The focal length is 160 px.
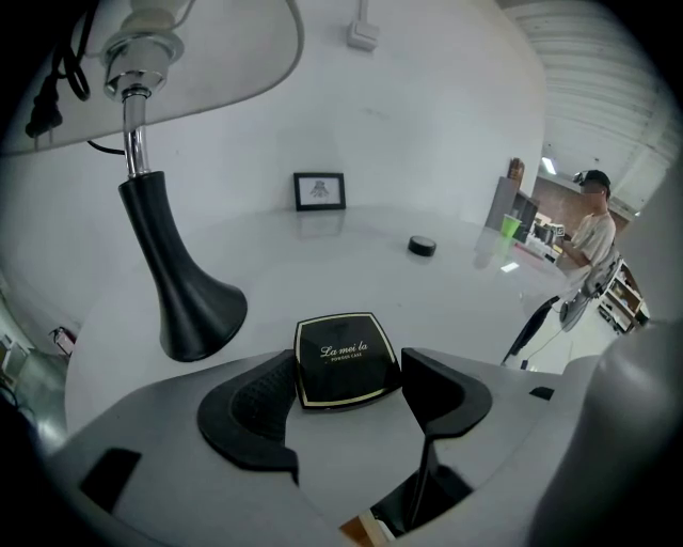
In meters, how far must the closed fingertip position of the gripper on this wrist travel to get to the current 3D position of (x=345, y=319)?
0.021

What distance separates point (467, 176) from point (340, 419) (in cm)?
99.5

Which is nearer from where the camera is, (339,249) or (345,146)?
(339,249)

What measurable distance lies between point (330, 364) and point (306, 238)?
0.236m

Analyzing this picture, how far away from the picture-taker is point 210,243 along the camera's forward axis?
0.267 meters

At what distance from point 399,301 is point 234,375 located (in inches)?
6.16

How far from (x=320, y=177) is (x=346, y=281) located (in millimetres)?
397

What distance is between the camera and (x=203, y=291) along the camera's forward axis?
110 millimetres

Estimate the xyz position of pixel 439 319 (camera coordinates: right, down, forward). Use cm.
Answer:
(9.5, 4.9, 14.8)

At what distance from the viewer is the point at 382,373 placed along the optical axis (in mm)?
96

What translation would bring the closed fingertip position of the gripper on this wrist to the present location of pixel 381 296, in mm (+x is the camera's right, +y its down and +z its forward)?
(31, -27, 65)

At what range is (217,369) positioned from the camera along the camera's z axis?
0.214ft

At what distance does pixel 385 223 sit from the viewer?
1.276ft

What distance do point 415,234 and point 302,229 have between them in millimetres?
250

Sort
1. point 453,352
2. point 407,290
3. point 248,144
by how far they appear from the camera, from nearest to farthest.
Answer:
point 453,352 < point 407,290 < point 248,144

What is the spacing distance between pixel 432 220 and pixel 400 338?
470mm

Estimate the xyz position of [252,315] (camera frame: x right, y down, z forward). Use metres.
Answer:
(-0.091, 0.042, 0.140)

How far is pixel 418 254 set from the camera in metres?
0.264

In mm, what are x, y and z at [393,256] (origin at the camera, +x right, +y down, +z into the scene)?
(75, -25, 251)

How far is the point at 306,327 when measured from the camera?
112 mm

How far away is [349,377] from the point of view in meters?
0.094

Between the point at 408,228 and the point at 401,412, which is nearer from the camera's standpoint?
the point at 401,412

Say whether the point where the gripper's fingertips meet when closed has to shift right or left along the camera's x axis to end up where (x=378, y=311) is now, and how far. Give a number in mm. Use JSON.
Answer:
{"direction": "right", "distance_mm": 24}

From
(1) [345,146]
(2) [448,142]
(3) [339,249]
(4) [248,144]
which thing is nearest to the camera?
(3) [339,249]

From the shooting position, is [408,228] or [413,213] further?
[413,213]

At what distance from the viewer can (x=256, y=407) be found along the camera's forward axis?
0.195ft

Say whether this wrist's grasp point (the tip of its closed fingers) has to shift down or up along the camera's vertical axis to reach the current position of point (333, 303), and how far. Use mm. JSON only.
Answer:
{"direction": "up", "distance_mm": 21}
